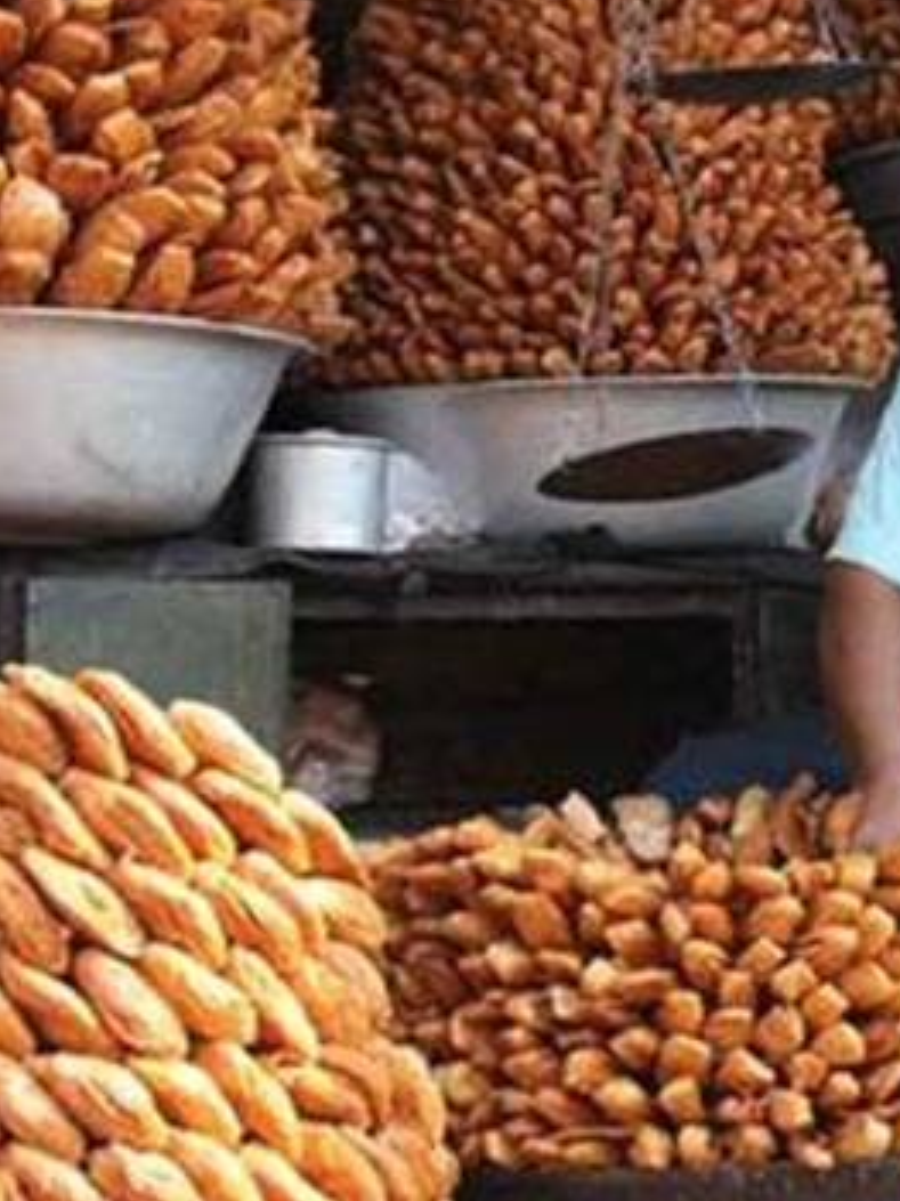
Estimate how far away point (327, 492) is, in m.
3.074
